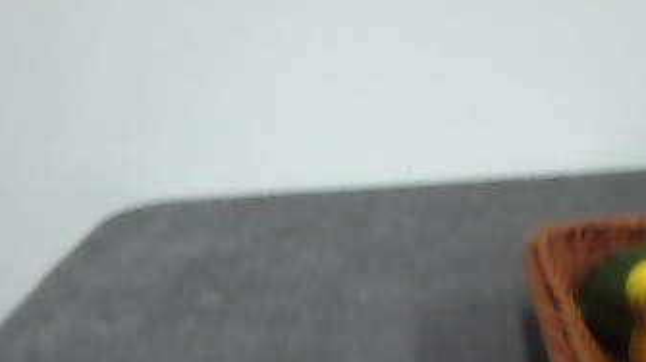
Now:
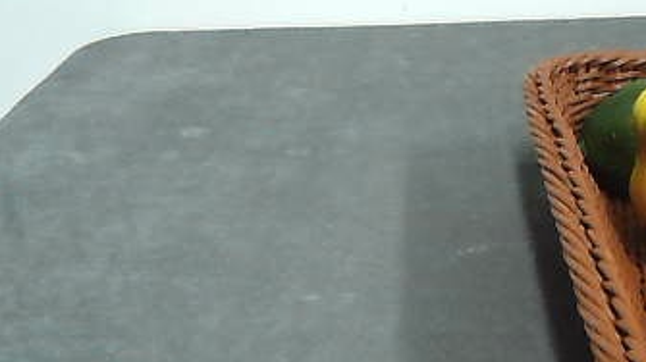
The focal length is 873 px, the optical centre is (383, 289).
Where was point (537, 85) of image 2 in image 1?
[535, 252]
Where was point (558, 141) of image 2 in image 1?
[558, 309]
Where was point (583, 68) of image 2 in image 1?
[578, 234]
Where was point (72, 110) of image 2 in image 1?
[97, 280]
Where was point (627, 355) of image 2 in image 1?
out of view
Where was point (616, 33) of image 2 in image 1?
[611, 187]
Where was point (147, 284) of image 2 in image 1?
out of view
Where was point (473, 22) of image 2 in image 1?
[475, 180]
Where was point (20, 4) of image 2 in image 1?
[49, 180]
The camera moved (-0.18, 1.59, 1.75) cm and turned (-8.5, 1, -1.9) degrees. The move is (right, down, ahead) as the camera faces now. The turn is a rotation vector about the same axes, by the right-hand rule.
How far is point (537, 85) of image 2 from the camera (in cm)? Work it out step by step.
Same point in image 1: (535, 252)
Lens distortion: small
Without the rotation = (535, 252) rotated by (8.5, -1, 1.9) degrees = (525, 126)
Disparity in y = 126 − 85 = 41 px
Pixels from centre = 126 − 289 = -163 px
Depth = (focal length × move down − pixels from centre × move ahead) / disparity = (873 × 1.59 − (-163) × 1.75) / 41 = (1388.07 − (-285.25)) / 41 = 1673.32 / 41 = 40.8 cm
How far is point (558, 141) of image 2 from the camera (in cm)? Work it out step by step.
Same point in image 1: (558, 309)
Lens distortion: small
Without the rotation = (558, 309) rotated by (8.5, -1, 1.9) degrees = (545, 185)
Disparity in y = 185 − 141 = 44 px
Pixels from centre = 185 − 289 = -104 px
Depth = (focal length × move down − pixels from centre × move ahead) / disparity = (873 × 1.59 − (-104) × 1.75) / 44 = (1388.07 − (-182)) / 44 = 1570.07 / 44 = 35.7 cm
